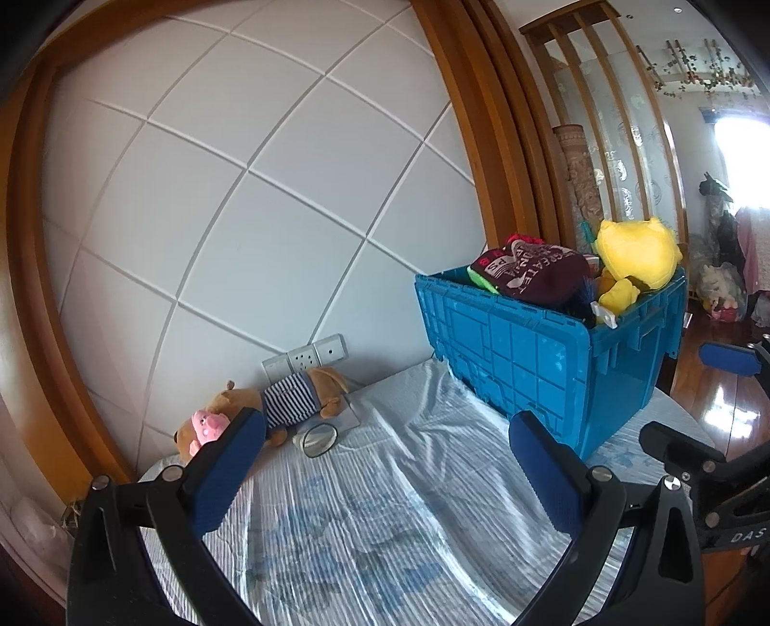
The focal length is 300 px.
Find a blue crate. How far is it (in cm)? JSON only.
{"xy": [522, 357], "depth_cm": 39.7}
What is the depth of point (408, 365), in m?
1.009
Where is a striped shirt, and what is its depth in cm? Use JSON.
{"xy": [289, 400], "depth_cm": 71.7}
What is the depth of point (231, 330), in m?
0.758
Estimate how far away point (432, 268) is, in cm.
97.6
